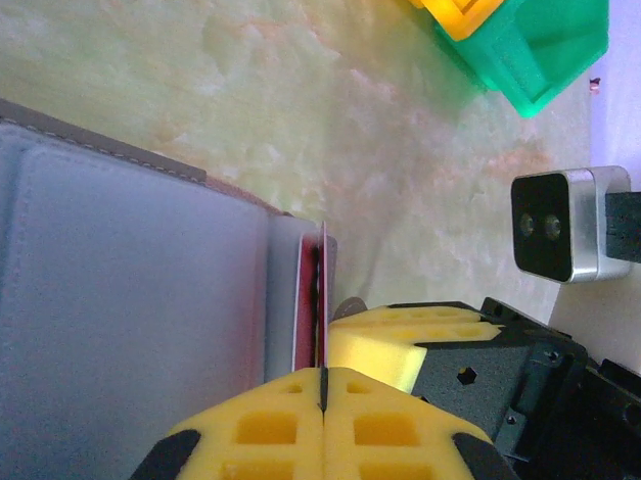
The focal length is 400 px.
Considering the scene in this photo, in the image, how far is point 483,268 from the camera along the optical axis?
1.039ft

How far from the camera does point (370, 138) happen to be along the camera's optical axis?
0.211 metres

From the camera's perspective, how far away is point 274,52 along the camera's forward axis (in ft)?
0.541

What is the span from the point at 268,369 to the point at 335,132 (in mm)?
112

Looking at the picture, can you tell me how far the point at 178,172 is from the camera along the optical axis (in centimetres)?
13.4

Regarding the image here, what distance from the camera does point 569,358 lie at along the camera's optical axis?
133 millimetres

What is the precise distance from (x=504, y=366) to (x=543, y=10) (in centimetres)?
30.8

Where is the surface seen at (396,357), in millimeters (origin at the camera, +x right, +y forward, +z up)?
(24, 129, -38)

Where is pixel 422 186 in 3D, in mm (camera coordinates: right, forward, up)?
(64, 250, 33)

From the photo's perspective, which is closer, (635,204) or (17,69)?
(17,69)

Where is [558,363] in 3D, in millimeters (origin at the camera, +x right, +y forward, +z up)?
(80, 134, -41)

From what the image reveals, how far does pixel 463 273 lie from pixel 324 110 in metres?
0.170

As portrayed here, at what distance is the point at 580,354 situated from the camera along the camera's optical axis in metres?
0.134

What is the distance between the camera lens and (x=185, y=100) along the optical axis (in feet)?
0.447

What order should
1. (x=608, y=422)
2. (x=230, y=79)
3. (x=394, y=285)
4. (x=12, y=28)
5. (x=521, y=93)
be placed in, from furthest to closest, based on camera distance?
(x=521, y=93)
(x=394, y=285)
(x=230, y=79)
(x=608, y=422)
(x=12, y=28)

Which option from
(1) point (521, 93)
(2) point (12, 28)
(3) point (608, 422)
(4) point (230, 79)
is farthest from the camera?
(1) point (521, 93)

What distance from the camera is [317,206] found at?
0.598 ft

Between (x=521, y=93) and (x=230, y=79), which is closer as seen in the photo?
(x=230, y=79)

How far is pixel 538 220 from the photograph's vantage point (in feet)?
0.520

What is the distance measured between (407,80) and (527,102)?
0.116 metres

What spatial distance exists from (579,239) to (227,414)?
0.132 m

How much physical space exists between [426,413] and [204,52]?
13.5 cm
